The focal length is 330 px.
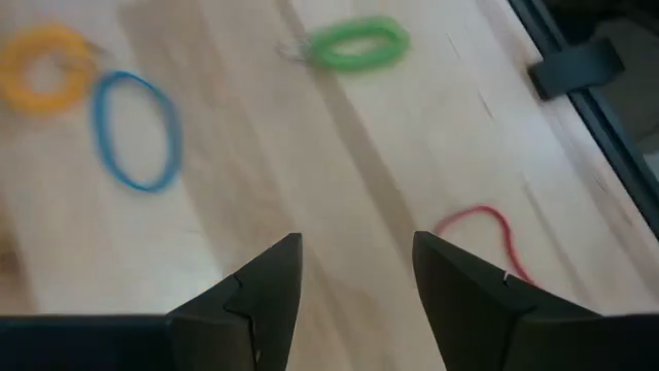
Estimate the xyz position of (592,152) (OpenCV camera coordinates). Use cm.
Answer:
(15.9, -2.2, 20.0)

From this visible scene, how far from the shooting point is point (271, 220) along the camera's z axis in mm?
181

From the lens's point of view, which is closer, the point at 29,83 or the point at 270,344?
the point at 270,344

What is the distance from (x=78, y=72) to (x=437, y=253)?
21.7cm

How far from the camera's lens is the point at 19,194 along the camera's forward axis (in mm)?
176

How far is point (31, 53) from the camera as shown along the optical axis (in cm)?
18.9

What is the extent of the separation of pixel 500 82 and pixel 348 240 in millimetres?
137

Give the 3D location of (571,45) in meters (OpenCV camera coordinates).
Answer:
(0.156, -0.093, 0.214)

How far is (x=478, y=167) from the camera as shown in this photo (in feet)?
0.64

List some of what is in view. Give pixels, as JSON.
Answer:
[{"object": "green ring", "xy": [357, 44]}]

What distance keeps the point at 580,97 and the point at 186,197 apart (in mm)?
242

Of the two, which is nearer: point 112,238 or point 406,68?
point 112,238

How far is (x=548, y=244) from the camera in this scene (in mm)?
188

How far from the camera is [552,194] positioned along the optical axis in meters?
0.19

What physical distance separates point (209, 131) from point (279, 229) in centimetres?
6.9

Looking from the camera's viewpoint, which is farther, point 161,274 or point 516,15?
point 516,15

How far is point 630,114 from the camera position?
0.674 ft

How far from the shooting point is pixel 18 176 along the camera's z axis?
178mm
